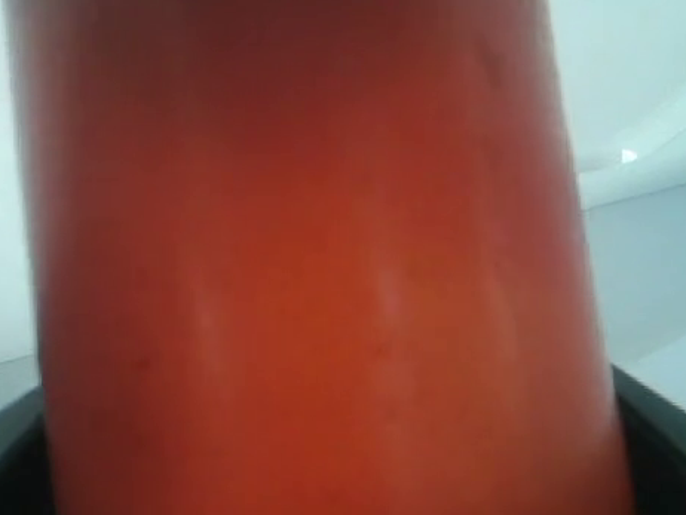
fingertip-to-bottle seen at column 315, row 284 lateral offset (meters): left: 0.003
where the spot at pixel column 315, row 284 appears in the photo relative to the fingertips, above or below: above
